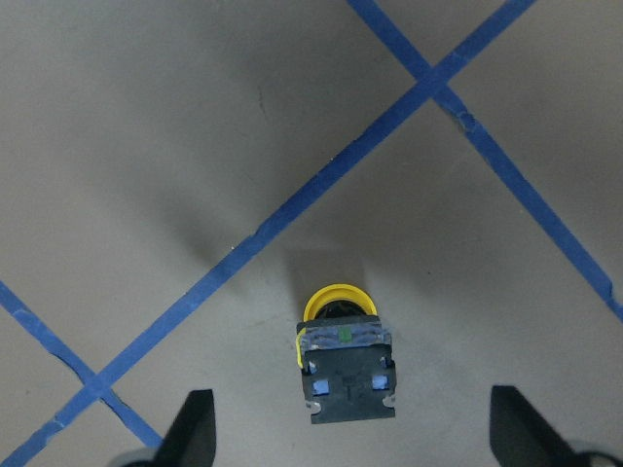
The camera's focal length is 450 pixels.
<question>Shift the hand to face the tipped yellow button at (343, 355): how much over and up or down?</question>
<answer>Left 0.1 in, up 0.4 in.</answer>
